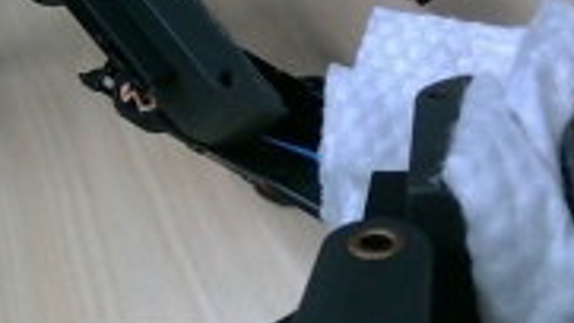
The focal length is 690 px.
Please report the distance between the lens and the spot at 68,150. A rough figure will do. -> 27 cm
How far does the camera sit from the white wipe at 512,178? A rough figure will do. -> 7 cm
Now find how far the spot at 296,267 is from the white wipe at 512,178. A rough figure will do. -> 13 cm
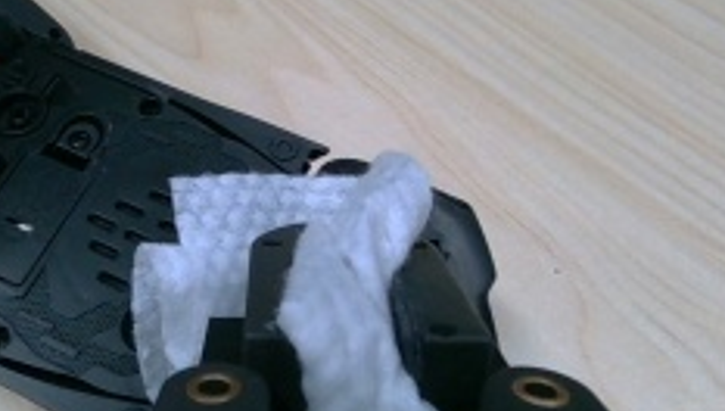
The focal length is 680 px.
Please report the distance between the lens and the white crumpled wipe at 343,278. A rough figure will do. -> 8 cm
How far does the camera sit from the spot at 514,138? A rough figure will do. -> 19 cm
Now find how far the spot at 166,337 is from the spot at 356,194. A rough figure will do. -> 3 cm
